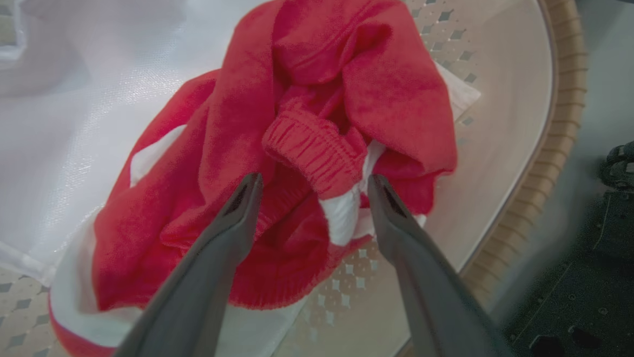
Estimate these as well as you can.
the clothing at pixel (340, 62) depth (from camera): 0.109 metres
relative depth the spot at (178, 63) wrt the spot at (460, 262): 0.056 metres
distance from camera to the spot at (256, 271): 0.119 metres
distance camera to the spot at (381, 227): 0.087 metres
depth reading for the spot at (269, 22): 0.102 metres
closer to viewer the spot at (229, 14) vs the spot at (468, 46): the spot at (468, 46)
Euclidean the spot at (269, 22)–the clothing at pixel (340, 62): 0.033 metres
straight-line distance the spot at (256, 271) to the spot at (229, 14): 0.169 metres
